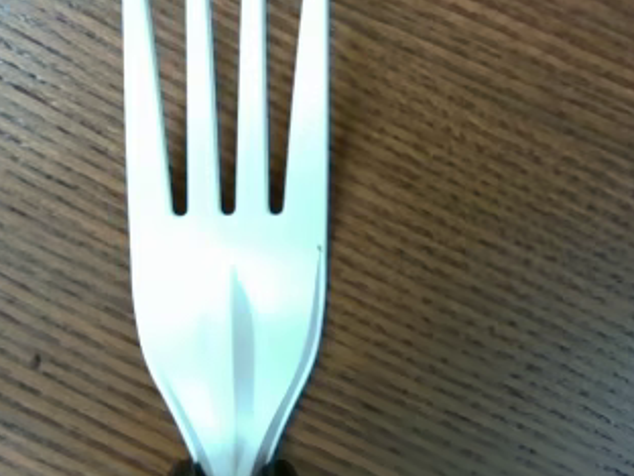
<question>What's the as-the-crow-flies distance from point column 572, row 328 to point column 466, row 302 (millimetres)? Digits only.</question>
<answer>17</answer>
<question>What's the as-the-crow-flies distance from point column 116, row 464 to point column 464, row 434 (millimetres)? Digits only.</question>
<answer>54</answer>
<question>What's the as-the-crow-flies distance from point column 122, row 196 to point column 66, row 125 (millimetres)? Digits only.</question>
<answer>13</answer>
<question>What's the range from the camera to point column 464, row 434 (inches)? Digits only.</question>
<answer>4.1</answer>
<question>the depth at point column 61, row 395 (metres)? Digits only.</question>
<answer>0.095</answer>
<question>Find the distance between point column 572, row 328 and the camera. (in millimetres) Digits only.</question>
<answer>104</answer>
